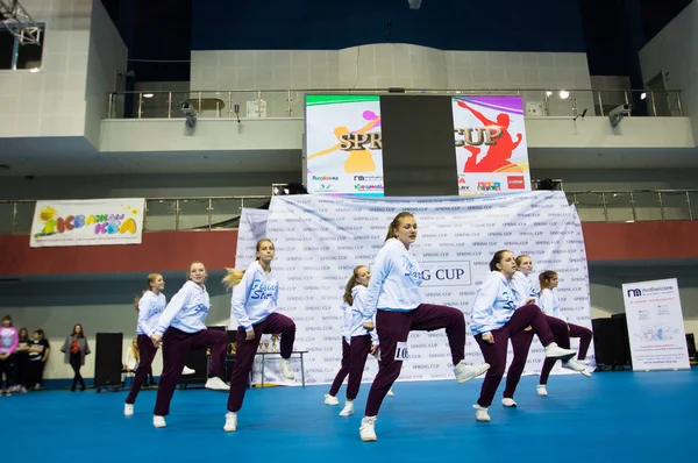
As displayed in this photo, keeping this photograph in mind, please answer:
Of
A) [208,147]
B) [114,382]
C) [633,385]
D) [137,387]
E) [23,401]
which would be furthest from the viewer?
[208,147]

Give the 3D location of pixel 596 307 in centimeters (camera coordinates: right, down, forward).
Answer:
(737, 227, 1641)

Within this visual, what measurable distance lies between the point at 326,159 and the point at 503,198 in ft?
14.3

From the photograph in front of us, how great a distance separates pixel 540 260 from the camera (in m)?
11.1

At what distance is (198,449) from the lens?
4031 millimetres

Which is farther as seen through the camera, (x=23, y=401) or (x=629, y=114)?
(x=629, y=114)

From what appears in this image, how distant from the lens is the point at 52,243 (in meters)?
13.8

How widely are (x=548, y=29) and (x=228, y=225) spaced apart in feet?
45.2

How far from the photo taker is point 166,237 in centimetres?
1415

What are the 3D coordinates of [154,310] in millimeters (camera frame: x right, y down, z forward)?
(-2640, 1064, 7453)

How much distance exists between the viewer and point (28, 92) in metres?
15.3

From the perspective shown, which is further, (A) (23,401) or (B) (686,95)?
(B) (686,95)

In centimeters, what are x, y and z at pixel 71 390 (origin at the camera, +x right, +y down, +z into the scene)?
(-687, 393, 1362)

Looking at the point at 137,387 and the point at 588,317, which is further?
the point at 588,317

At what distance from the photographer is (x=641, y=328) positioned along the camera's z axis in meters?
12.5

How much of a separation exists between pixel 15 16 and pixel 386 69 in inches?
416

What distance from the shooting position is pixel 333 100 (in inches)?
543

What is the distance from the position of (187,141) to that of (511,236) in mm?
10273

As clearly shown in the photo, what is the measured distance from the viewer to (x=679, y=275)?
1711 cm

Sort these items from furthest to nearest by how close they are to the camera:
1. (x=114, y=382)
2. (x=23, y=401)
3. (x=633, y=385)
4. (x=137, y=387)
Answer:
(x=114, y=382), (x=23, y=401), (x=633, y=385), (x=137, y=387)

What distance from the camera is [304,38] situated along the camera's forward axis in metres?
19.3

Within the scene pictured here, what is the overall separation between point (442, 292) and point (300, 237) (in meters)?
3.00

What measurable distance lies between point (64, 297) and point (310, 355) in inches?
373
